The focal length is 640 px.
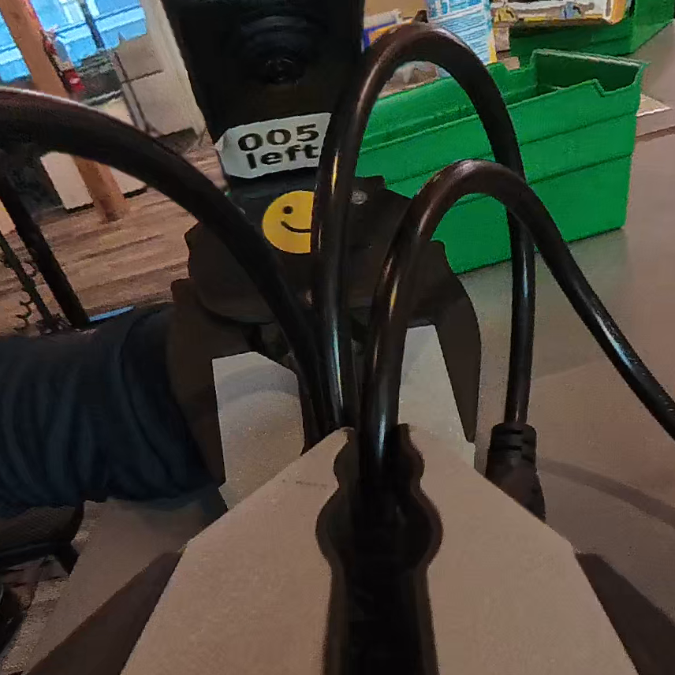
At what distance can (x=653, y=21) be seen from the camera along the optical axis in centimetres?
116.7

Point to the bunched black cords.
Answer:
(388, 365)

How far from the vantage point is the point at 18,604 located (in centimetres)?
140.9

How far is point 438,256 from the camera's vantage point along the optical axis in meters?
0.215

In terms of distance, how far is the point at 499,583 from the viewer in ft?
0.270

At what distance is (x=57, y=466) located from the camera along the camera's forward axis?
13.62 inches

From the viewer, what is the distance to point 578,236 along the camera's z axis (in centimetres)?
48.9

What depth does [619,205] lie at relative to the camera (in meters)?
0.480

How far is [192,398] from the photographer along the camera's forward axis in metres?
0.191

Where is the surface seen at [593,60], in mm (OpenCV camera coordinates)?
(190, -192, 515)

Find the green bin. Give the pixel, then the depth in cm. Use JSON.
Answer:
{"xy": [550, 159], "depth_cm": 45.9}
